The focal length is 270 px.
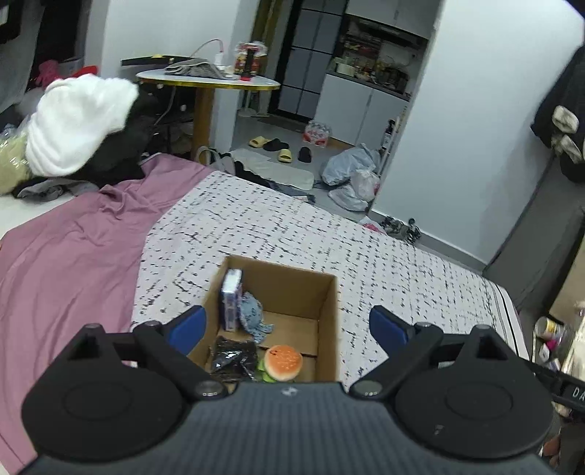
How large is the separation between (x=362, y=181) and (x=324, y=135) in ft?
3.628

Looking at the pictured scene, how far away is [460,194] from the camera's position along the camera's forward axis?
1305 mm

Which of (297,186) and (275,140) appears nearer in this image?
(297,186)

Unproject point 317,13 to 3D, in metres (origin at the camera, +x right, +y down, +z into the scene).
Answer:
(0.320, -2.579, 2.217)

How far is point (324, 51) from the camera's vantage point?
8.078 ft

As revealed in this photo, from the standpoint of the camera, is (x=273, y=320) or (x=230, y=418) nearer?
(x=230, y=418)

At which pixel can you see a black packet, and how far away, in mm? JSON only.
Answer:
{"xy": [234, 356], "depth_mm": 291}

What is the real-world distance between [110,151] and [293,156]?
170.4cm

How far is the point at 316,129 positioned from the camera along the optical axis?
238.8cm

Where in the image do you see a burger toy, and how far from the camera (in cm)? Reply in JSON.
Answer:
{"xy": [283, 363], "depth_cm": 29.8}

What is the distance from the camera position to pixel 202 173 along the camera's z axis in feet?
2.305

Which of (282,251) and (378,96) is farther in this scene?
(378,96)

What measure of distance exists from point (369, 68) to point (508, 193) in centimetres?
192.3

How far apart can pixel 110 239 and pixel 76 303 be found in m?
0.169

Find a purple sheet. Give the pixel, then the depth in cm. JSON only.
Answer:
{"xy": [69, 256], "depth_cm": 38.1}

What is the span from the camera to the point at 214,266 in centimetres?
44.8

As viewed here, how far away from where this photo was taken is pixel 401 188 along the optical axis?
56.71 inches

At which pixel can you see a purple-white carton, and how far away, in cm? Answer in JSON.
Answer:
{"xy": [231, 300], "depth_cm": 32.2}

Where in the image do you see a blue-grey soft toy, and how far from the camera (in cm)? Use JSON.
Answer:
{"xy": [252, 316], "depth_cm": 34.4}

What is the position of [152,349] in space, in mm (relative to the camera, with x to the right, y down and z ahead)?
(-43, 33, 74)

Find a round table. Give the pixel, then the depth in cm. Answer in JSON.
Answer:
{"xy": [208, 82], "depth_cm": 66.9}

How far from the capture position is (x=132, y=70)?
1.139 meters

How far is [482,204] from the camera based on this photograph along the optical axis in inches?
50.24
